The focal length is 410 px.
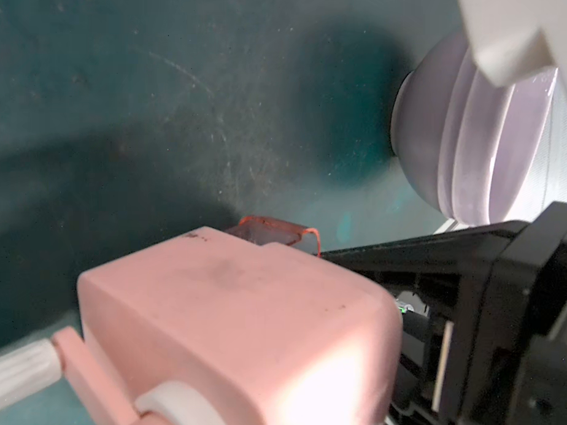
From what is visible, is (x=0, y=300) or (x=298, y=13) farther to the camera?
(x=298, y=13)

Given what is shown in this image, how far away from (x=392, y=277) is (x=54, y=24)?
4.74 inches

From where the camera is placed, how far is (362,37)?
0.215 metres

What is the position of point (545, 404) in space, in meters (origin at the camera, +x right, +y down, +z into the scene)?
(0.052, 0.037, 0.089)

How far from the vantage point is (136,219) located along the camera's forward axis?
12.8cm

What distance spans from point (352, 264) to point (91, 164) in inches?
3.70

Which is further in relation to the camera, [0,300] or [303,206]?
[303,206]

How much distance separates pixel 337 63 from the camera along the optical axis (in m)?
0.203

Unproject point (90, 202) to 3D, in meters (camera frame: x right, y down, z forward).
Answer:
(-0.056, -0.003, 0.113)

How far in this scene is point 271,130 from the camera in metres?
0.174

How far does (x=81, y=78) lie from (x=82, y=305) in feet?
0.189

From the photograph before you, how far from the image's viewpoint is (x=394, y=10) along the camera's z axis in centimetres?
23.5

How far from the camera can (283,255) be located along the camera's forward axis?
0.412 feet

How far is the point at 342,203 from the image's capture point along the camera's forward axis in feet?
0.774

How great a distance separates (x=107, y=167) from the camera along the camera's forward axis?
11.6cm

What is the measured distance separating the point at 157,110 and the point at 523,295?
10.9cm

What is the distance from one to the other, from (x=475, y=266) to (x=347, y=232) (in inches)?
5.31

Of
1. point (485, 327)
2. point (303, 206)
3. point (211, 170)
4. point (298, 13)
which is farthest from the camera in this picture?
point (303, 206)

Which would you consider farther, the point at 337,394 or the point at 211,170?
the point at 211,170

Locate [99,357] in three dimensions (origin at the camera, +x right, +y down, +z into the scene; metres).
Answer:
(-0.051, 0.038, 0.105)

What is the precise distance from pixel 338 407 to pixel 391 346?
2.5 cm

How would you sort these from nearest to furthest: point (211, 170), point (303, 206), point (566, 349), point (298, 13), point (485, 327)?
point (566, 349)
point (485, 327)
point (211, 170)
point (298, 13)
point (303, 206)

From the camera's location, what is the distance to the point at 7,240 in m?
0.096
